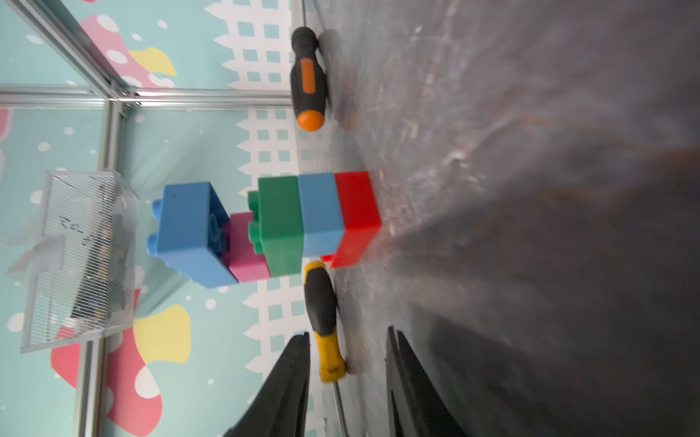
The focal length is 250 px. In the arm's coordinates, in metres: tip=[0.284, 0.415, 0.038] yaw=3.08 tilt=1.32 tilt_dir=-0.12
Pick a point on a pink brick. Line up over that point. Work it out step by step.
Pink brick: pixel (249, 269)
Going straight down, the gripper lands at: (409, 336)
Offset right in the picture ≈ -0.053 m
Offset up in the picture ≈ 0.006 m
Picture right, in the arm's axes = (cos(yaw), sin(yaw)) = (cos(3.08), sin(3.08)) = (-0.998, 0.062)
Picture up, in the arm's axes = (-sin(yaw), cos(yaw)) = (-0.062, -0.998)
Move = offset right · picture right + offset up · picture up = -0.053 · (-0.998, 0.062) + 0.006 · (-0.062, -0.998) = (0.053, -0.009) m
Goal = tip + move = (0.284, 0.415) + (0.053, -0.009) = (0.337, 0.406) m
Length of the move = √(0.053² + (-0.009)²) = 0.054 m
Lined up before moving (within 0.02 m)? 0.054 ≥ 0.02, so no
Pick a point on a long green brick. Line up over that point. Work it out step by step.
Long green brick: pixel (275, 229)
Going straight down, the gripper lands at: (409, 336)
Offset right in the picture ≈ -0.038 m
Offset up in the picture ≈ 0.034 m
Picture right, in the arm's axes = (cos(yaw), sin(yaw)) = (cos(3.08), sin(3.08)) = (-0.998, 0.062)
Picture up, in the arm's axes = (-sin(yaw), cos(yaw)) = (-0.062, -0.998)
Move = offset right · picture right + offset up · picture up = -0.038 · (-0.998, 0.062) + 0.034 · (-0.062, -0.998) = (0.036, -0.036) m
Goal = tip + move = (0.284, 0.415) + (0.036, -0.036) = (0.320, 0.379) m
Length of the move = √(0.036² + (-0.036)²) = 0.051 m
Lined up before moving (within 0.02 m)? 0.051 ≥ 0.02, so no
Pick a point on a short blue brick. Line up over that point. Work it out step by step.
Short blue brick: pixel (322, 214)
Going straight down, the gripper lands at: (409, 336)
Offset right in the picture ≈ -0.042 m
Offset up in the picture ≈ 0.036 m
Picture right, in the arm's axes = (cos(yaw), sin(yaw)) = (cos(3.08), sin(3.08)) = (-0.998, 0.062)
Picture up, in the arm's axes = (-sin(yaw), cos(yaw)) = (-0.062, -0.998)
Move = offset right · picture right + offset up · picture up = -0.042 · (-0.998, 0.062) + 0.036 · (-0.062, -0.998) = (0.040, -0.039) m
Goal = tip + move = (0.284, 0.415) + (0.040, -0.039) = (0.324, 0.376) m
Length of the move = √(0.040² + (-0.039)²) = 0.056 m
Lined up before moving (within 0.02 m)? 0.056 ≥ 0.02, so no
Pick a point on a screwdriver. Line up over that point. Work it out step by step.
Screwdriver: pixel (307, 76)
Going straight down, the gripper lands at: (409, 336)
Offset right in the picture ≈ -0.163 m
Offset up in the picture ≈ 0.100 m
Picture right, in the arm's axes = (cos(yaw), sin(yaw)) = (cos(3.08), sin(3.08)) = (-0.998, 0.062)
Picture up, in the arm's axes = (-sin(yaw), cos(yaw)) = (-0.062, -0.998)
Move = offset right · picture right + offset up · picture up = -0.163 · (-0.998, 0.062) + 0.100 · (-0.062, -0.998) = (0.156, -0.110) m
Goal = tip + move = (0.284, 0.415) + (0.156, -0.110) = (0.440, 0.305) m
Length of the move = √(0.156² + (-0.110)²) = 0.191 m
Lined up before moving (within 0.02 m)? 0.191 ≥ 0.02, so no
